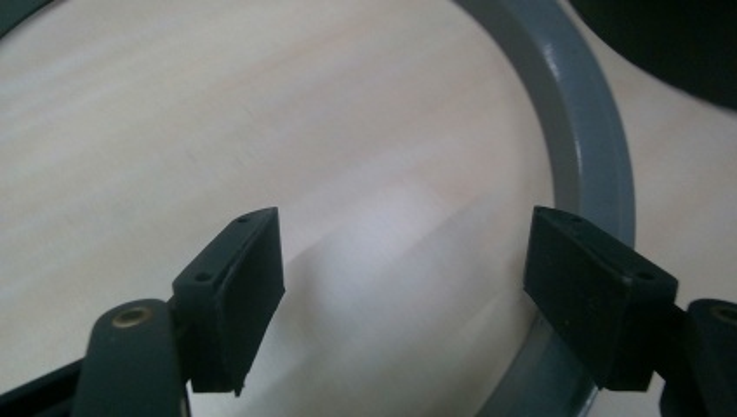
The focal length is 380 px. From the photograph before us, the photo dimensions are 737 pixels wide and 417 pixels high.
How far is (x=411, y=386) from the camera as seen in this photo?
106 millimetres

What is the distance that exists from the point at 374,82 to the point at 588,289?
0.334 ft

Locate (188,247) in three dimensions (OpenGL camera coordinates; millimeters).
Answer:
(-58, -13, -122)

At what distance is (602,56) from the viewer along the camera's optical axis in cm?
14.5

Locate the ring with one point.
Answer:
(593, 146)

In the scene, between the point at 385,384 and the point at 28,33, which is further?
the point at 28,33

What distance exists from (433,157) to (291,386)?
0.281 feet

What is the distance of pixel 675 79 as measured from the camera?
5.47 inches

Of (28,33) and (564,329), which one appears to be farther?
(28,33)

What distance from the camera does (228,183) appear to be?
0.424 feet

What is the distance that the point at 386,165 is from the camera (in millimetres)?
130

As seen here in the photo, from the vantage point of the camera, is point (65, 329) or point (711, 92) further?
point (711, 92)

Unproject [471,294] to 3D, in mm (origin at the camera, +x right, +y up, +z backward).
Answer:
(32, -27, -115)

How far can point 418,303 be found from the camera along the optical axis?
11.4cm

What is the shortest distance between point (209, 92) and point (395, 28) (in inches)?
3.04

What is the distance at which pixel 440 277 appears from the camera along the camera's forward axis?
117 millimetres

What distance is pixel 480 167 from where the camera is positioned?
129mm

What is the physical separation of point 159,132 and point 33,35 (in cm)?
7.6
